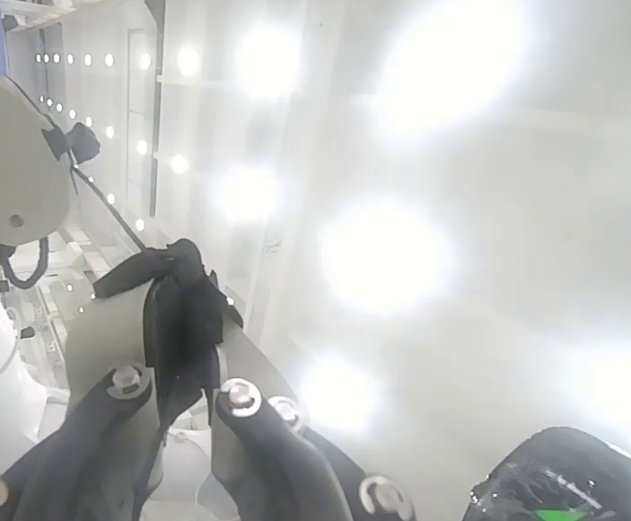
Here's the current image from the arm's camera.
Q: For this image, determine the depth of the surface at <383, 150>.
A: 205.4 in.
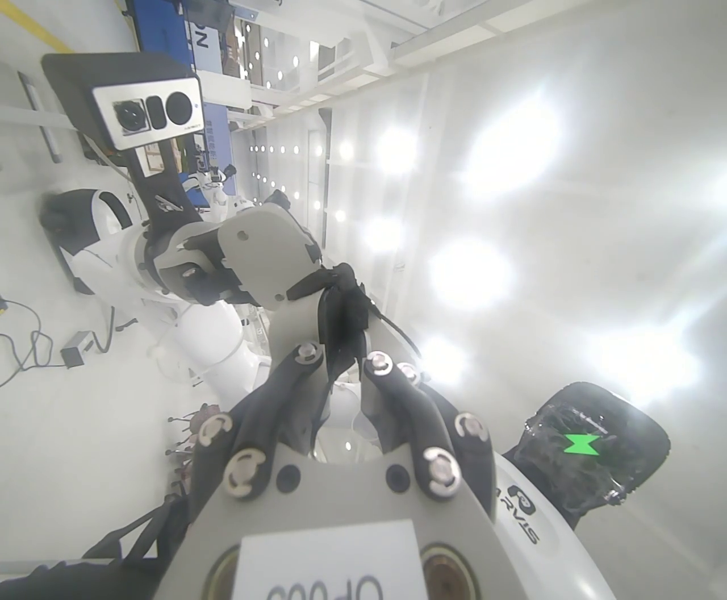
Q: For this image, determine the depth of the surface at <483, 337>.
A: 190.1 in.
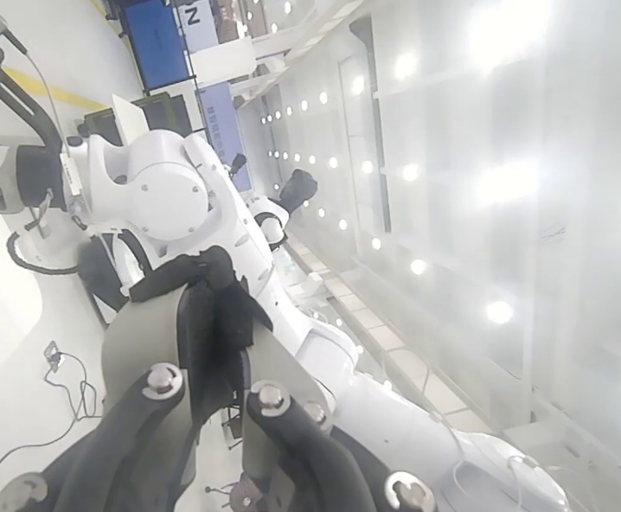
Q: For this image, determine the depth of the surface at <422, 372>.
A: 272.3 in.
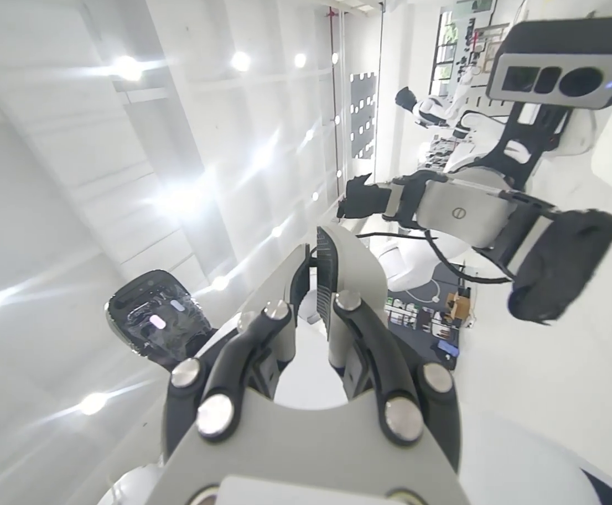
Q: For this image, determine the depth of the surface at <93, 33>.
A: 88.8 in.
